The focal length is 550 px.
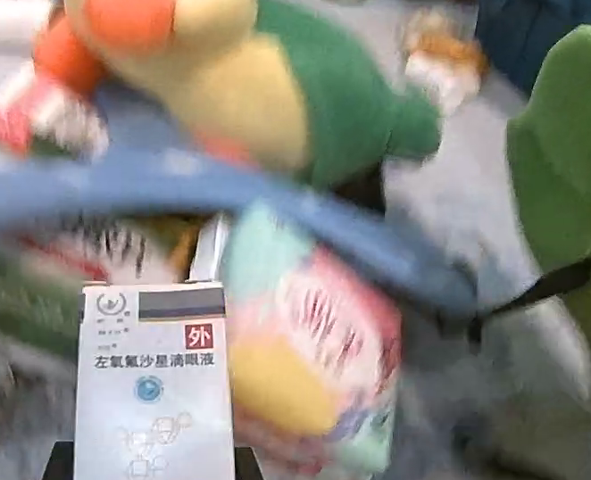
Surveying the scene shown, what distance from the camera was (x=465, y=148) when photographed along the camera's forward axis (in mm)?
374

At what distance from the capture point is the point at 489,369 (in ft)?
0.825

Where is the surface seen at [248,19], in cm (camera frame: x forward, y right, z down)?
(18.8, -1.3, -8.0)

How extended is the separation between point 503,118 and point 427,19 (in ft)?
0.394

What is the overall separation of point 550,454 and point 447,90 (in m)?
0.261

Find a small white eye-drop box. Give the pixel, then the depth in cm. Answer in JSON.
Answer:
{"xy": [154, 415], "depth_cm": 9.4}

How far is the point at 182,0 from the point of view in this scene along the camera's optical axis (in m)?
0.165

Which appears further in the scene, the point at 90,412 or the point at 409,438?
the point at 409,438

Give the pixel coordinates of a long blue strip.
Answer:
(61,192)

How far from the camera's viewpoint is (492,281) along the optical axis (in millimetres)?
292

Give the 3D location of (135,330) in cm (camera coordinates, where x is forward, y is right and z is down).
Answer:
(10.4, -3.1, 1.8)

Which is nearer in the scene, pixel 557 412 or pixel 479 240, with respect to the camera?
pixel 557 412

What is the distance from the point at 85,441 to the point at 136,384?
0.015 meters

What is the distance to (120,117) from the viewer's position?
21.3 cm

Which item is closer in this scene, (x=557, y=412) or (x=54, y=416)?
(x=54, y=416)

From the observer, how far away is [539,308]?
0.286m

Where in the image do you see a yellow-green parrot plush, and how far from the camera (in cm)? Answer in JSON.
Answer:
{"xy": [221, 49], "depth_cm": 18.8}

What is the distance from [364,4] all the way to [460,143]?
0.225m

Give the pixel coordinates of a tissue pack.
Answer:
(311, 361)

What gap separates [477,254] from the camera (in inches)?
11.94

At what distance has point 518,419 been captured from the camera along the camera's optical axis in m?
0.236
